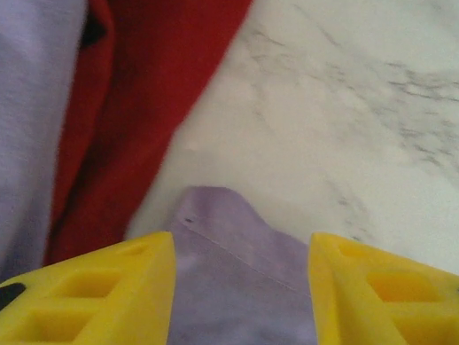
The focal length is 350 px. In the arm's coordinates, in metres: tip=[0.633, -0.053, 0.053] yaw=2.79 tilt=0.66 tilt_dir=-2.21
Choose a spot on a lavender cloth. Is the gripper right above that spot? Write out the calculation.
Lavender cloth: at (243, 300)
Going straight down, the gripper lands at: (225, 235)
Gap right in the picture ≈ 0.006 m
Gap up in the picture ≈ -0.023 m
Picture right, in the arm's axes = (cos(yaw), sin(yaw)) = (cos(2.79), sin(2.79)) = (-0.939, 0.344)
Picture up, in the arm's axes = (-sin(yaw), cos(yaw)) = (-0.344, -0.939)
Move = gap right × picture right + gap up × picture up = 0.006 × (-0.939, 0.344) + (-0.023) × (-0.344, -0.939) = (0.002, 0.024) m
Goal = tip + move = (0.633, -0.053) + (0.002, 0.024) = (0.635, -0.029) m
Distance to move = √(0.002² + 0.024²) = 0.024 m
Lined up (within 0.02 m)? 0.024 ≥ 0.02, so no
